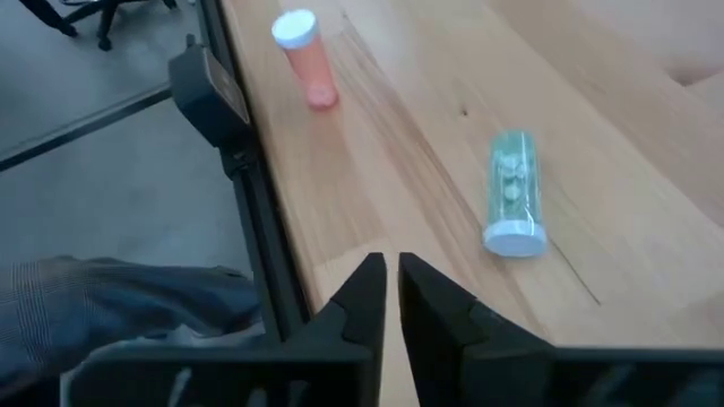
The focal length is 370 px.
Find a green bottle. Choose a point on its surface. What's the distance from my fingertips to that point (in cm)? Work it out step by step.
Where the fingertips would meet: at (399, 264), depth ≈ 10.9 cm
Green bottle: at (515, 193), depth ≈ 17.3 cm
Forward = object depth - fingertip depth = 17.3 - 10.9 = 6.4 cm
Right of the fingertips ≈ 6.2 cm
Down from the fingertips ≈ -2.2 cm
Distance = √(forward² + right² + down²) = √(6.4² + 6.2² + (-2.2)²) = 9.2 cm
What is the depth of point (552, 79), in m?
0.225
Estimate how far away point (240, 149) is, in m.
0.248
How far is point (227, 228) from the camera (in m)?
1.015
